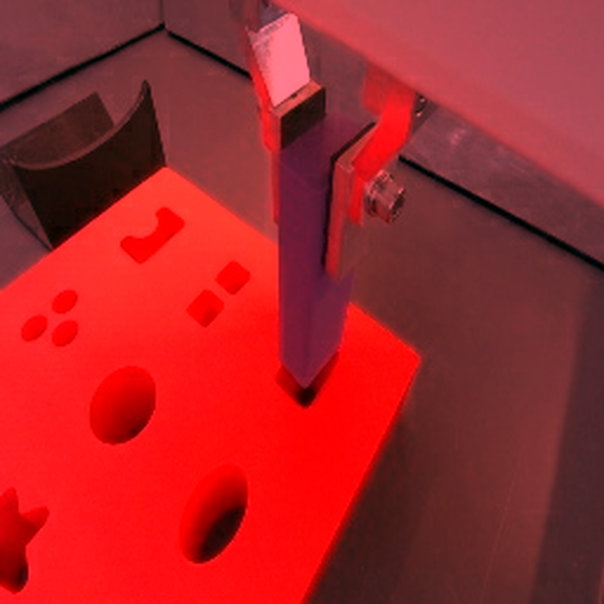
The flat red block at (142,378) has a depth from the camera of 21.2 centimetres.
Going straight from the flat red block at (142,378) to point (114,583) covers 8.1 centimetres.
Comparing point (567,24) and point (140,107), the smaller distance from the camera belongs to point (567,24).
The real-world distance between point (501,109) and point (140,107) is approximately 32.1 centimetres.
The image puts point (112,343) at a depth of 21.5 centimetres.
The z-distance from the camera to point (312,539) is 16.6 centimetres.
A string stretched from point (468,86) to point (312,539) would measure 15.0 centimetres.
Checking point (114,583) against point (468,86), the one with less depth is point (468,86).
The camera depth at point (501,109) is 6.4 centimetres.
